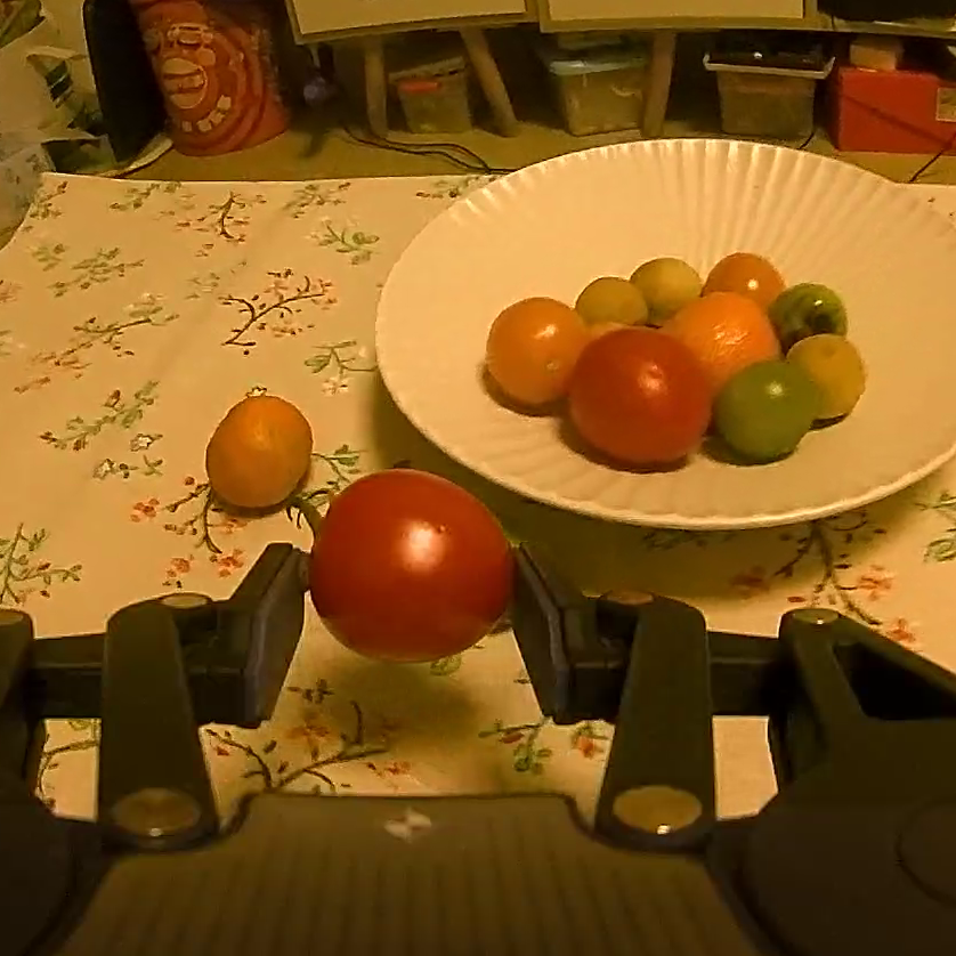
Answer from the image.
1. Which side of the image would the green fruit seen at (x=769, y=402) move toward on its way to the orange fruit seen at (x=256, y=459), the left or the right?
left
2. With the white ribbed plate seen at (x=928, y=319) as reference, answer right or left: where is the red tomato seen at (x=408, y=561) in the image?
left
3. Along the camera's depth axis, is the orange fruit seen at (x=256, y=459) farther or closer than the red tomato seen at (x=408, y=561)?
farther
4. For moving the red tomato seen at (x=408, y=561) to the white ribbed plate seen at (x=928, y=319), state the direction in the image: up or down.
up
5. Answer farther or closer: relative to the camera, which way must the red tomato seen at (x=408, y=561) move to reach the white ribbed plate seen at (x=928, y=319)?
farther
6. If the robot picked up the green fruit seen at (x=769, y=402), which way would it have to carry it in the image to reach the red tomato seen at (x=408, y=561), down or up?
down
